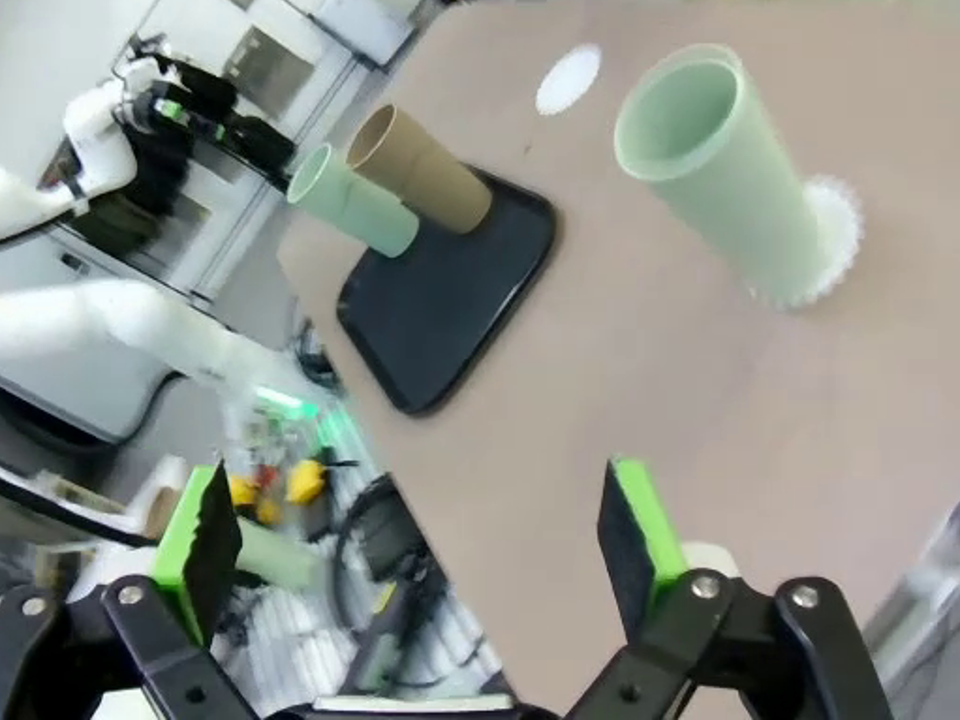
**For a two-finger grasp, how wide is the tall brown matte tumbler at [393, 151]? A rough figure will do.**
7 centimeters

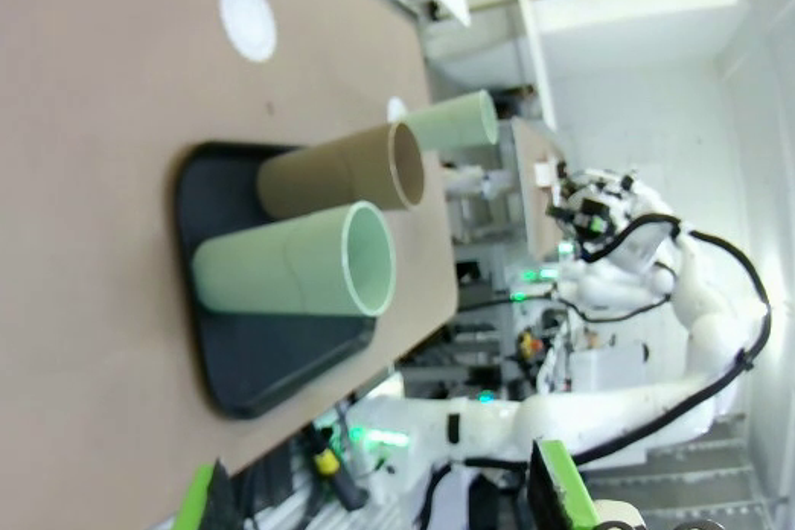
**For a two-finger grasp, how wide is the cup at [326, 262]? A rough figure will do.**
7 centimeters

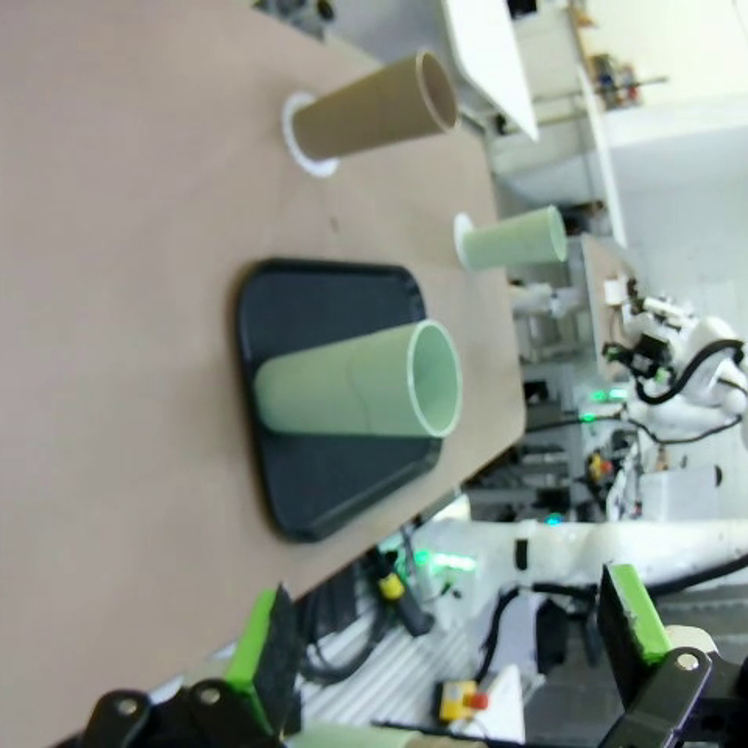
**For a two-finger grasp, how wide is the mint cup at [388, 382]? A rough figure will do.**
7 centimeters

